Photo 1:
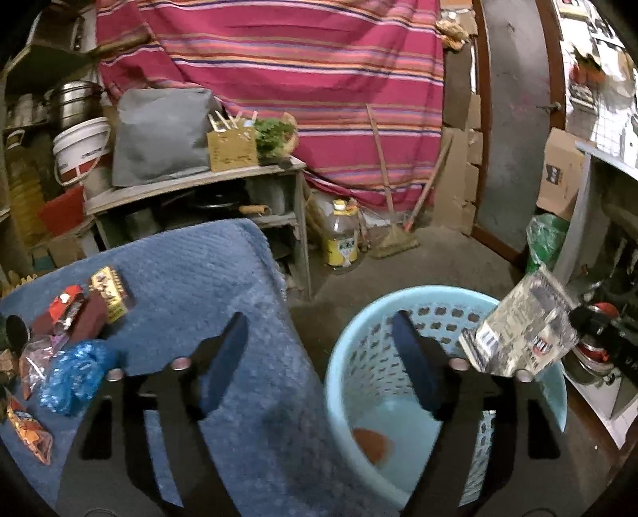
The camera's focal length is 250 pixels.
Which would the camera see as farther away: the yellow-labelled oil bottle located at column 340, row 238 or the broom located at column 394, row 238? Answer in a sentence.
The broom is further away.

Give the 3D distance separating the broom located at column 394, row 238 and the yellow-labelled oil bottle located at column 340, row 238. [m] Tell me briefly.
Close to 0.39 m.

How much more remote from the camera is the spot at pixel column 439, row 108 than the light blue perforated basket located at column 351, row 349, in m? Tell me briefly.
About 0.97 m further away.

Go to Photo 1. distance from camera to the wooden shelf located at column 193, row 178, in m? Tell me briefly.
0.65 m or so.

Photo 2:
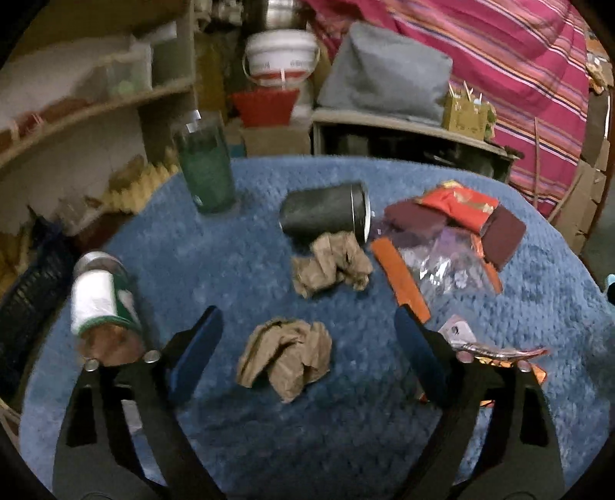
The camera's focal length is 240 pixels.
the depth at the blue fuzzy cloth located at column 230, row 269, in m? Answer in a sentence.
I'd say 0.21 m.

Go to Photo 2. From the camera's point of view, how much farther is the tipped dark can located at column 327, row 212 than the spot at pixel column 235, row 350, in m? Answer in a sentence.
The tipped dark can located at column 327, row 212 sits 0.05 m further back.

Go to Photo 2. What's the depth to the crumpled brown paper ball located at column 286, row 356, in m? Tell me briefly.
Roughly 0.11 m.

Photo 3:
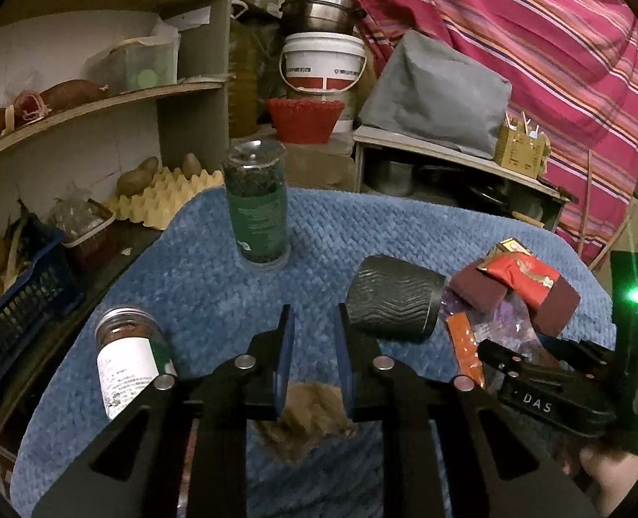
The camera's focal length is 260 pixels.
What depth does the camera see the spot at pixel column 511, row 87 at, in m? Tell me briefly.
Roughly 0.53 m from the viewpoint.

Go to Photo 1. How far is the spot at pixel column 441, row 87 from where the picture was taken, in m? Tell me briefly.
Around 1.10 m.

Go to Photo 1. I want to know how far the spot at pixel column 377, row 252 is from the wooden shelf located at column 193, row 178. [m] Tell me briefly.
Roughly 0.95 m.

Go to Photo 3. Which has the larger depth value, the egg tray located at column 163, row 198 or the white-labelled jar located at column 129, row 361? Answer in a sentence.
The egg tray, it's more distant.

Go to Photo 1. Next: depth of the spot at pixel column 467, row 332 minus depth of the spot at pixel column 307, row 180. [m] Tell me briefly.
Around -0.98 m, I think.

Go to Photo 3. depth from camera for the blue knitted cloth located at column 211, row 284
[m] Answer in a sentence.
It's about 0.25 m away.

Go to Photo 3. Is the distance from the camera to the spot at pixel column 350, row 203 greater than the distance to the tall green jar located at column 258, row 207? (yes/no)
yes

